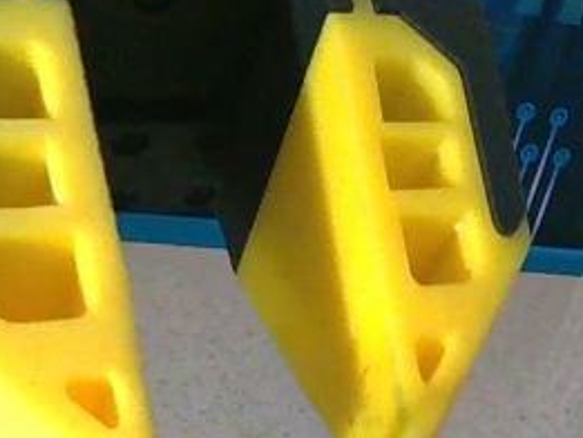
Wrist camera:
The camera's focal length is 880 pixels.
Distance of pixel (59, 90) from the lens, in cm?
10.4 cm.
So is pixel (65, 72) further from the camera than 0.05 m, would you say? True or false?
True.
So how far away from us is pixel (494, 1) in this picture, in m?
0.777 m.
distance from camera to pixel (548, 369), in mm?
653 mm.
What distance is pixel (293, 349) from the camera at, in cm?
13.9 cm.
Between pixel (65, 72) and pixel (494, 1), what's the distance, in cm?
72.3 cm.
